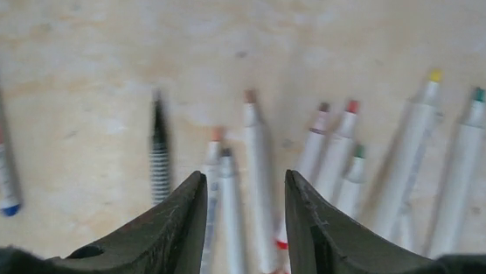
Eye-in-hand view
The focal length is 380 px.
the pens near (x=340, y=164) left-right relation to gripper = right
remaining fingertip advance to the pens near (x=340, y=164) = 3.9 centimetres
